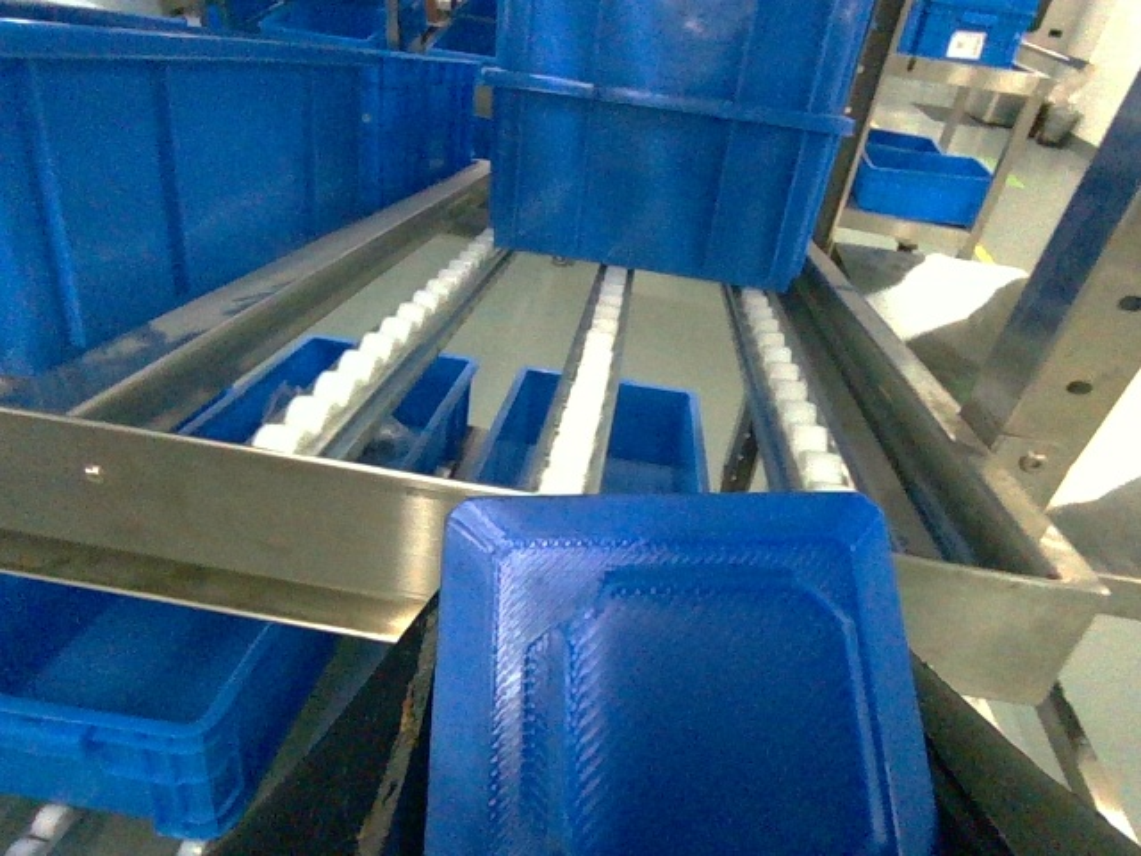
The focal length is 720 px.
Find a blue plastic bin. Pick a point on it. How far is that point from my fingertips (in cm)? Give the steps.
Where the fingertips would meet: pixel (649, 608), depth ≈ 10.0 cm
Blue plastic bin: pixel (674, 673), depth ≈ 6.3 cm
Ahead = object depth − fingertip depth = 6.3 − 10.0 = -3.7 cm
Right of the fingertips ≈ -0.1 cm
Down from the fingertips ≈ -0.3 cm
Straight-line distance = √(ahead² + right² + down²) = √((-3.7)² + (-0.1)² + (-0.3)²) = 3.7 cm
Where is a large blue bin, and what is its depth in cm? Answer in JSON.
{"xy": [172, 161], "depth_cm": 44.9}
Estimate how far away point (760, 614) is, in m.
0.064
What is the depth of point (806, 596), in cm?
6.5
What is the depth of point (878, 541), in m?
0.069
